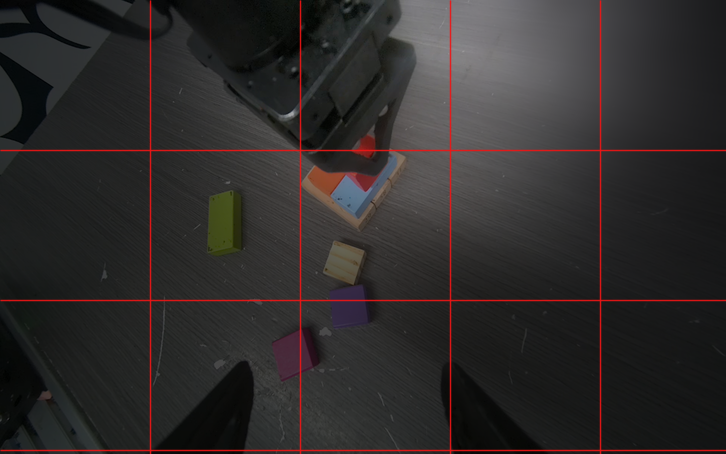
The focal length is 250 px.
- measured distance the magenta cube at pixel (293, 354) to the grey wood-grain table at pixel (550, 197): 0.24 m
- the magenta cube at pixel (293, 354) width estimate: 0.03 m
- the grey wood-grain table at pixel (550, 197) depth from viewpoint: 0.21 m
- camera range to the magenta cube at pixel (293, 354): 0.21 m
